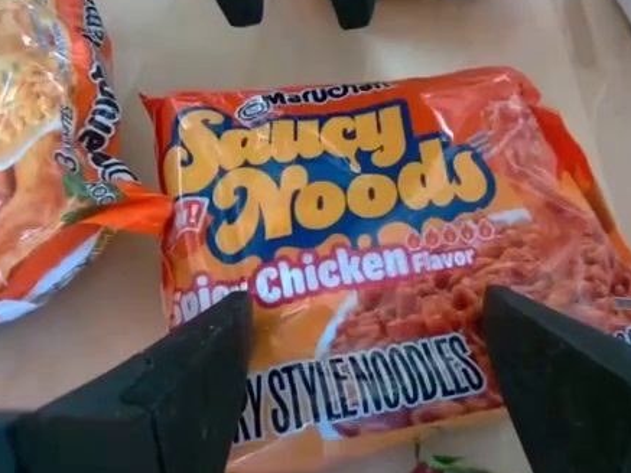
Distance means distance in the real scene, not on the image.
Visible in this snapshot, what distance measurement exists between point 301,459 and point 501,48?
0.632 feet

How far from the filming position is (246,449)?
9.8 cm

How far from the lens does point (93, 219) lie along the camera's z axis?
0.114 m

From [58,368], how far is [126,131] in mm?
87

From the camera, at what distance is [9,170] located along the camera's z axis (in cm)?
11.7

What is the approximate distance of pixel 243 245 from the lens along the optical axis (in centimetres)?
11.4

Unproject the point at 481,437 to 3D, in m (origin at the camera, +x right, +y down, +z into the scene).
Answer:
(0.043, 0.053, 0.122)

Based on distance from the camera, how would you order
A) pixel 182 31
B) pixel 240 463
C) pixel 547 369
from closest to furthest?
pixel 547 369 < pixel 240 463 < pixel 182 31

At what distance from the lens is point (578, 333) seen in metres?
0.080

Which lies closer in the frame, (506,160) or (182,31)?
(506,160)

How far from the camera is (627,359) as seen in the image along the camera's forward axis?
0.070m

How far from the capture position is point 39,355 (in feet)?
0.414

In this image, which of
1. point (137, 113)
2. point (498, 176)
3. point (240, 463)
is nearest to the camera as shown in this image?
point (240, 463)

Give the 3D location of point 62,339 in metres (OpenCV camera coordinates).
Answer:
(-0.070, 0.029, 0.129)

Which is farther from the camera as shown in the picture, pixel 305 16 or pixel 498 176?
pixel 305 16

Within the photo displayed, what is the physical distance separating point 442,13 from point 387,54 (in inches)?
1.70

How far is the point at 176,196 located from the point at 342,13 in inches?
4.07

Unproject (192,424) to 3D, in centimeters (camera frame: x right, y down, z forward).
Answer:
(-1.9, 2.9, 7.3)

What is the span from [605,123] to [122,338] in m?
0.196

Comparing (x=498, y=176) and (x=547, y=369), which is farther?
(x=498, y=176)

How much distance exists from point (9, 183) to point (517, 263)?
0.418ft

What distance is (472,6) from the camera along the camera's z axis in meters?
0.225

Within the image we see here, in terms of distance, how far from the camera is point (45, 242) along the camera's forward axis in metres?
0.112
